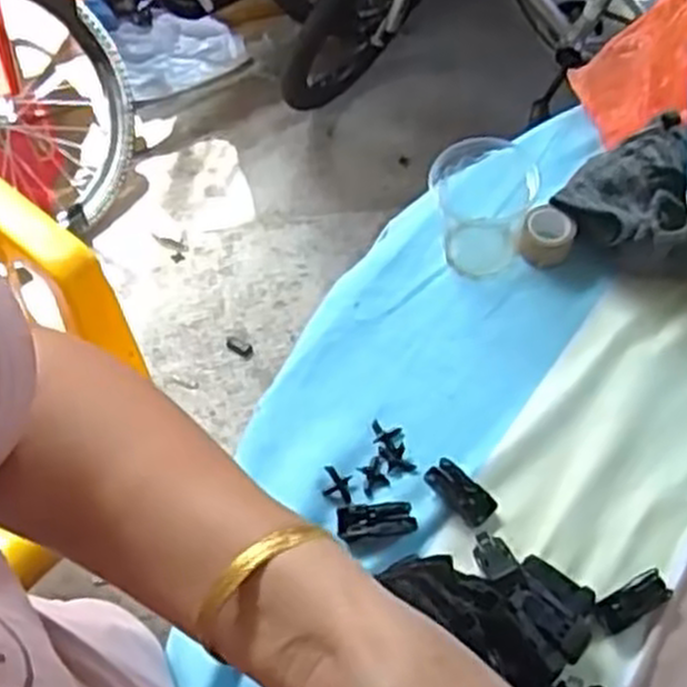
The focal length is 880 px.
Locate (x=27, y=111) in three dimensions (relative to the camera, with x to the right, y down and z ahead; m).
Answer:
(-0.606, -0.438, 1.756)

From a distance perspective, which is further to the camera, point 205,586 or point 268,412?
point 268,412

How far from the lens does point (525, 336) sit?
2.033ft

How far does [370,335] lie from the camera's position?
0.628 meters

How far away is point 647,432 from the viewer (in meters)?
0.573

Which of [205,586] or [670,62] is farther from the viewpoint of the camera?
[670,62]

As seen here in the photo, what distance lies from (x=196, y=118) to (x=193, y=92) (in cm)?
8.8

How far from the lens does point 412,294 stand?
2.112ft

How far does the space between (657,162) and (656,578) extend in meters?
0.292

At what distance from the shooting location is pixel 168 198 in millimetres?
1846

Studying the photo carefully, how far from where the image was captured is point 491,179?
70.2 cm

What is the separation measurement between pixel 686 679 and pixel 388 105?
1.639m

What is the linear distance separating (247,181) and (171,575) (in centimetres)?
163.2

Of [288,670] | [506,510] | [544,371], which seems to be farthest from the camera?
[544,371]

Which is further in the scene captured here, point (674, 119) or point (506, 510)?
point (674, 119)

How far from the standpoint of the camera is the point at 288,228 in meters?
1.802

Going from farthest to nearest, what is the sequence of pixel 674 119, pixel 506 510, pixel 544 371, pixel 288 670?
pixel 674 119
pixel 544 371
pixel 506 510
pixel 288 670

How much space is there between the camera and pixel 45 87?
1.767 meters

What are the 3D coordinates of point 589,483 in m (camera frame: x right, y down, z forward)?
(0.158, 0.090, 0.555)

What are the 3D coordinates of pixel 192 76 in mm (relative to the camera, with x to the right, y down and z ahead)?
(-342, -602, 2090)

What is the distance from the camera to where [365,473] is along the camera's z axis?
1.848 feet

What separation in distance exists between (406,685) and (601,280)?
452 millimetres
